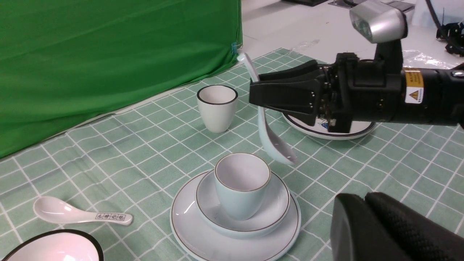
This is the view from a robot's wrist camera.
From the cup seen at x=242, y=171, how far is the plate seen at x=208, y=245? Tell me briefly. 4.2 inches
How much distance separates the camera from the cup seen at x=242, y=171? Tell me briefly. The cup seen at x=242, y=171 sits about 17.8 inches away.
Any idea how wide the cup seen at x=242, y=171 is? Tell me briefly. 2.6 inches, roughly.
i need the depth for the plate seen at x=208, y=245
Tell me briefly. Close to 16.6 inches.
